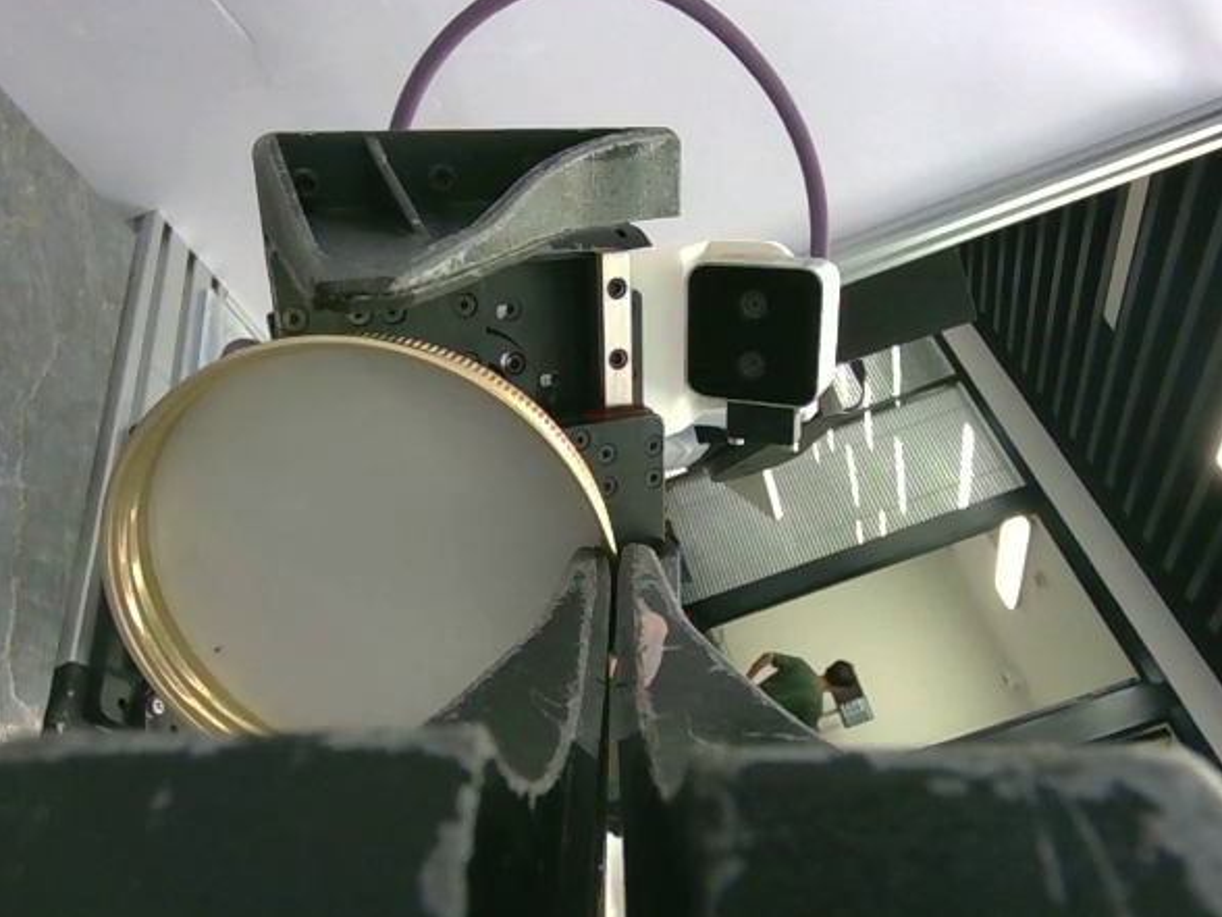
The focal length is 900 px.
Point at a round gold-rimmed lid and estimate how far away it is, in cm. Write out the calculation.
Pixel: (321, 510)
Edges: (109, 589), (570, 445)
Apparent size = √((570 − 109)² + (589 − 445)²) = 483 px
Physical size ≈ 8.2 cm
Distance = focal length × physical size / apparent size = 900 × 8.2 / 483 = 15.3 cm
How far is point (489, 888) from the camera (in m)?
0.037
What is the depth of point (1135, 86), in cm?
78.6
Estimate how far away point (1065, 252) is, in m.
3.561
